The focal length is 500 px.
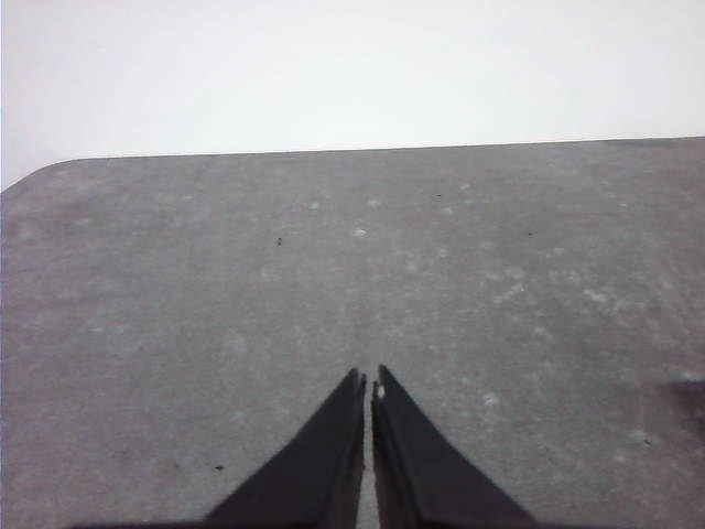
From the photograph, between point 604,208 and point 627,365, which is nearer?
point 627,365

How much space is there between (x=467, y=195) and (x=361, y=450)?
0.49 metres

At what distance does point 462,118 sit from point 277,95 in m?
0.26

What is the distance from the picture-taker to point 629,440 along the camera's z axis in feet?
0.87

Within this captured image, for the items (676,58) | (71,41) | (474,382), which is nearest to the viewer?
(474,382)

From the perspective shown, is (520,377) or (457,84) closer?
(520,377)

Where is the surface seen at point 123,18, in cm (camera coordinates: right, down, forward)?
(-30.0, -30.3, 62.1)

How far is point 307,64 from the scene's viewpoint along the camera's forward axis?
65.9cm

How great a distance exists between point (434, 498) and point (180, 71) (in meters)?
0.70

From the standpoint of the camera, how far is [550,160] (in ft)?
2.19

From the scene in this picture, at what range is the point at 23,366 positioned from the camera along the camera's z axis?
0.33m

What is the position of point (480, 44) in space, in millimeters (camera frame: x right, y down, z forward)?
(149, -286, 656)

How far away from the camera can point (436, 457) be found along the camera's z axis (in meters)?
0.08

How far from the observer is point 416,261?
438 millimetres

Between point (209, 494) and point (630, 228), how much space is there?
16.98 inches

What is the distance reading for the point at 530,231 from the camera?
0.48 metres

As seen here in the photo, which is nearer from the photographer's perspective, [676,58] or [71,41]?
[71,41]

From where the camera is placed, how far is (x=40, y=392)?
0.31 metres

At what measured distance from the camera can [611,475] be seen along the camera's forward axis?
24.7 centimetres

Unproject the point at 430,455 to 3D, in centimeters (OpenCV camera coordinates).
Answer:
(1.1, 3.2, 8.4)

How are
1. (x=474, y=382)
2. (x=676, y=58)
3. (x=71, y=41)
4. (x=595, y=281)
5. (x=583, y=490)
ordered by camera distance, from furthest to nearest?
(x=676, y=58)
(x=71, y=41)
(x=595, y=281)
(x=474, y=382)
(x=583, y=490)

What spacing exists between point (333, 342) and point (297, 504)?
0.27 metres

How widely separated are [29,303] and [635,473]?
427 millimetres
